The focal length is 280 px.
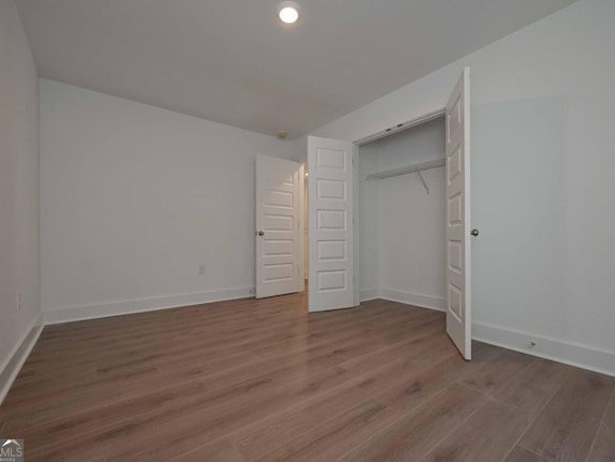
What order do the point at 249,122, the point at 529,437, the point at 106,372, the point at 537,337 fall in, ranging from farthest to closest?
the point at 249,122
the point at 537,337
the point at 106,372
the point at 529,437

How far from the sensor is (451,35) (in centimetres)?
225

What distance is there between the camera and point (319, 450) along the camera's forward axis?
1.13 meters

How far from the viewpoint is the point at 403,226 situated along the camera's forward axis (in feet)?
12.5

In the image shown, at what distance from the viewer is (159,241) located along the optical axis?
3.45 metres

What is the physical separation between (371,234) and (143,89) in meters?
3.34

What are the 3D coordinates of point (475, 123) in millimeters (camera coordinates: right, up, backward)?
(1464, 937, -2458)

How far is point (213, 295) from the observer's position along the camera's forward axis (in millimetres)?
3828

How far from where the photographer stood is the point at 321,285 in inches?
132

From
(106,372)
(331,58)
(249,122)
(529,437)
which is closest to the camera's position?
(529,437)

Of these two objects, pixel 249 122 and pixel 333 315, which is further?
pixel 249 122

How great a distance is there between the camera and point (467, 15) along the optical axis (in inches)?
80.5

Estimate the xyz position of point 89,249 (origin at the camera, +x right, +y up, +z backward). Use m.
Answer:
(-2.43, -0.20, -3.00)

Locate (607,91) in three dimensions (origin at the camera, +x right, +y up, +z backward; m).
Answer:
(1.98, 0.92, -1.88)

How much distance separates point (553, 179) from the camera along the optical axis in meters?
2.07

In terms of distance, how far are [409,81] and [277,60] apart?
1398 mm

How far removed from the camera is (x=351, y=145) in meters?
3.58

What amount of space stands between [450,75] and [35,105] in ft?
12.9

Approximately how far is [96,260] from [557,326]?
430 cm

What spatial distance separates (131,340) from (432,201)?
3.55 m

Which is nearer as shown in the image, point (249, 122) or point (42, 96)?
point (42, 96)

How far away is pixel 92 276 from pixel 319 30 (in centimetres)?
334

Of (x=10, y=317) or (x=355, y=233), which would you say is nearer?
(x=10, y=317)
